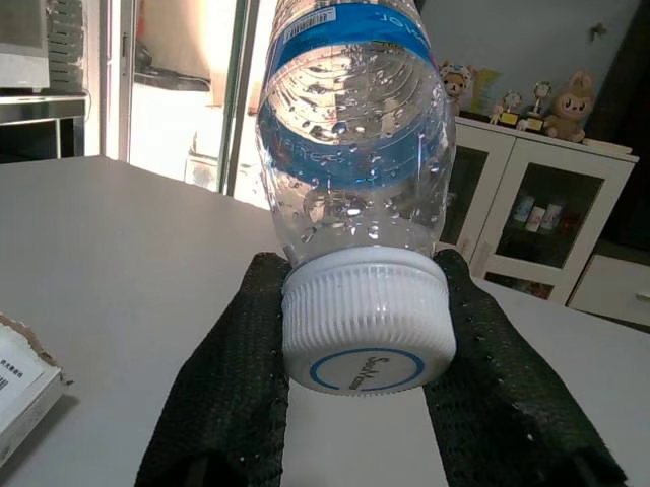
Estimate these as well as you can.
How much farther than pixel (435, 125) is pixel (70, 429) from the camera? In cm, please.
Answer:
Approximately 11.0 centimetres.
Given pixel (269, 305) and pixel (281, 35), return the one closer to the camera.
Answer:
Pixel (269, 305) is in front.
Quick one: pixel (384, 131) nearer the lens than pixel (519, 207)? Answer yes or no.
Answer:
Yes
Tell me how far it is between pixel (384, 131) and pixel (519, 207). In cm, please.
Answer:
Straight line: 118.0 centimetres.
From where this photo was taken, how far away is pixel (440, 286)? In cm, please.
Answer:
The camera is 7.2 centimetres from pixel (440, 286).
